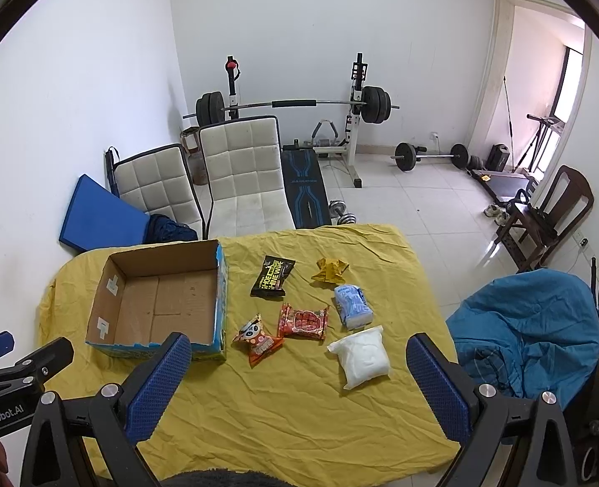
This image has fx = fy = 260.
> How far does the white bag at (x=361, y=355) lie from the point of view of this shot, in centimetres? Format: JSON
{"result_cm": 48.9}
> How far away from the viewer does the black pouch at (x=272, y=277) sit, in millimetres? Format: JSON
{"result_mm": 630}
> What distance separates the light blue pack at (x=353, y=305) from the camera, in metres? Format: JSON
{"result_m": 0.567}
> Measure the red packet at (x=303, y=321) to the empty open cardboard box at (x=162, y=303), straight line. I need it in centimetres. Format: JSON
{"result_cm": 35.3}
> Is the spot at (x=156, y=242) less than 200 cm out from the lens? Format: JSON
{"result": true}
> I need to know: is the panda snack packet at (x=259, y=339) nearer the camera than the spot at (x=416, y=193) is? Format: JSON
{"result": true}
